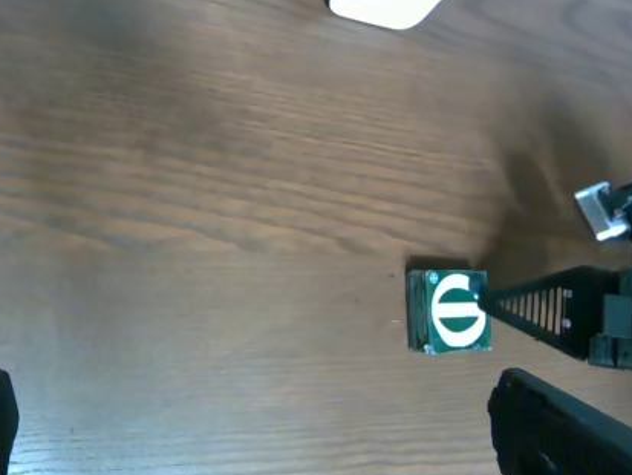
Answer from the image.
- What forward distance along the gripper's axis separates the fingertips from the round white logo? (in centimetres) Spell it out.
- twenty-three centimetres
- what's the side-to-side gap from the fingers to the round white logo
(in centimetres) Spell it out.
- right: seventeen centimetres
